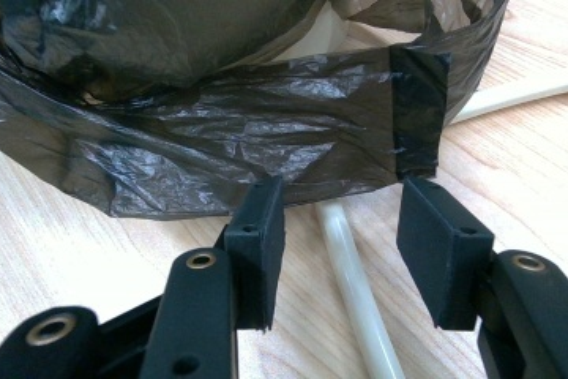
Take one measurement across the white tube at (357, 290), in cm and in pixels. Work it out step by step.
True size ≈ 1.1 cm
Edges: (342, 296), (367, 287)
Size in the image = √((367 - 342)² + (296 - 287)²) = 27 px
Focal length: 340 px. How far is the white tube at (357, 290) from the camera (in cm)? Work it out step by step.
Depth = focal length · true size / size in the image = 340 · 1.1 / 27 = 13.9 cm
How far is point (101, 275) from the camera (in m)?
0.147
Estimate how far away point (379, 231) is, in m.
0.148
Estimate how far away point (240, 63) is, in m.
0.104
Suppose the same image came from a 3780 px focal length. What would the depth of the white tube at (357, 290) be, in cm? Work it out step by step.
Depth = focal length · true size / size in the image = 3780 · 1.1 / 27 = 154.0 cm
